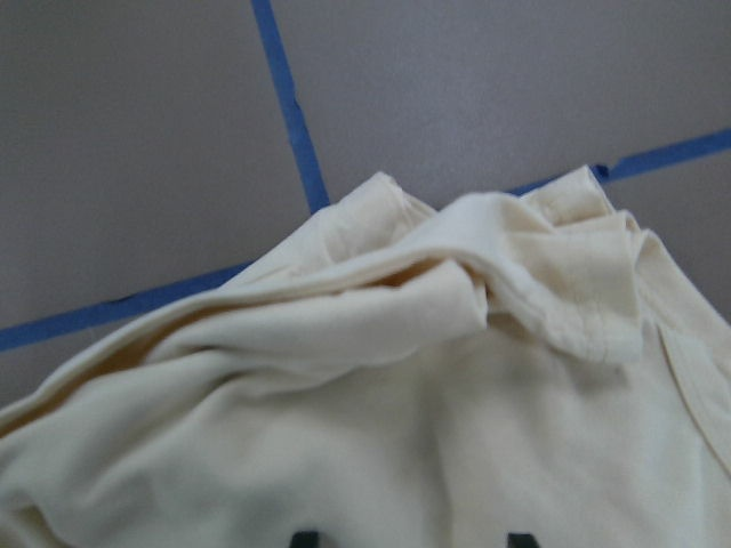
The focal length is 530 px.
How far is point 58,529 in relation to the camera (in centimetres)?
19.0

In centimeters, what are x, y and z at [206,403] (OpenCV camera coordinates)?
(-6.1, 5.0, 19.9)

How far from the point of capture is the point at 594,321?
201 mm

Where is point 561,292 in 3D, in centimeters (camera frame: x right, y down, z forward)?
(7.5, 0.8, 20.4)

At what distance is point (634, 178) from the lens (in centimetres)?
23.9

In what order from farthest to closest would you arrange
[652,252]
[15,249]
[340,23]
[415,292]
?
1. [340,23]
2. [15,249]
3. [652,252]
4. [415,292]

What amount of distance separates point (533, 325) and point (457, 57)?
148mm

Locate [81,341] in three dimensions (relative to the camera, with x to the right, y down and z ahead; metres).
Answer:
(-0.124, 0.030, 0.230)

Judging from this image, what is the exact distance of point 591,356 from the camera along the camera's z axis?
199 mm

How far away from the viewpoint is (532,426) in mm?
200

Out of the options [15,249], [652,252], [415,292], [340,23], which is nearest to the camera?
[415,292]

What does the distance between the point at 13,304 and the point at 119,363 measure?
0.227 feet

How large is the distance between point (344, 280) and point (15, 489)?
142mm

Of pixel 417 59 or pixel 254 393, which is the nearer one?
pixel 254 393

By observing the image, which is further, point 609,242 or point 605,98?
point 605,98

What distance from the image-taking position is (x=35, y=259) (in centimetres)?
24.6

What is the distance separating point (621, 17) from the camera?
27.1cm

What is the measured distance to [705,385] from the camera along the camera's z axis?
20.3 centimetres

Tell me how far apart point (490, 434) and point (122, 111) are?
0.236 metres

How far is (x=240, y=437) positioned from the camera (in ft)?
0.642

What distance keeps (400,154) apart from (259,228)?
0.246ft

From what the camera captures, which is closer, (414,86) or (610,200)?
(610,200)

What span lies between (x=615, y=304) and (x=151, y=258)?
19.8 cm
